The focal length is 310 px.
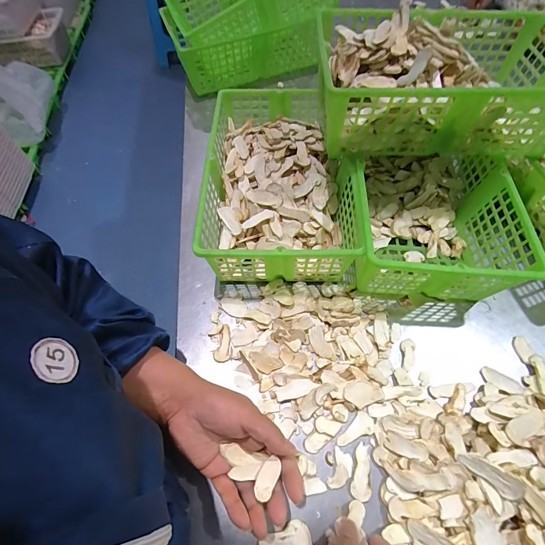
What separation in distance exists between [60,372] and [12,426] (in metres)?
0.04

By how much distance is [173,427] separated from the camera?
12.26 inches

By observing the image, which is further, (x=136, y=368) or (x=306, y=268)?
(x=306, y=268)

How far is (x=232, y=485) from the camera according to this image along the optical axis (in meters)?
0.31

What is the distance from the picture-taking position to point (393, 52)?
14.95 inches

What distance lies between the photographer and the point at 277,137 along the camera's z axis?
1.722 ft

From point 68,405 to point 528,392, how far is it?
0.48m

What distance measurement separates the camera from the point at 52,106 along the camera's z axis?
206.0cm

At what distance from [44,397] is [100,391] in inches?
1.44

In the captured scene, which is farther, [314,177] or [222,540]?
[314,177]

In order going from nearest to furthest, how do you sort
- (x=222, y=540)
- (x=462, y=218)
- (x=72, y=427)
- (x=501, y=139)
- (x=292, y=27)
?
(x=72, y=427)
(x=222, y=540)
(x=501, y=139)
(x=462, y=218)
(x=292, y=27)

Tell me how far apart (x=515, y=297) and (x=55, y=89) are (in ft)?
9.04

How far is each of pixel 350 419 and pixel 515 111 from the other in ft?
1.41

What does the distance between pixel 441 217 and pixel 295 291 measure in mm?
268

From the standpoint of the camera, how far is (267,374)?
0.40 metres

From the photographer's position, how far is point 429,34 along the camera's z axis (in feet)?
1.27

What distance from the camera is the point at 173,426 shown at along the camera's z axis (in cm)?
31.2

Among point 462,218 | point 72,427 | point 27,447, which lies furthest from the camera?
point 462,218

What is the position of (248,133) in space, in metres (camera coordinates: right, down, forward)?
(-0.041, -0.242, 0.535)

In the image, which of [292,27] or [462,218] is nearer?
[462,218]

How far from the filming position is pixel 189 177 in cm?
59.7

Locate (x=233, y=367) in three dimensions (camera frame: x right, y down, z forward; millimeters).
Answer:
(-52, 126, 406)

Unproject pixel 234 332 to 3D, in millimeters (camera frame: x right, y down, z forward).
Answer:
(-52, 83, 425)
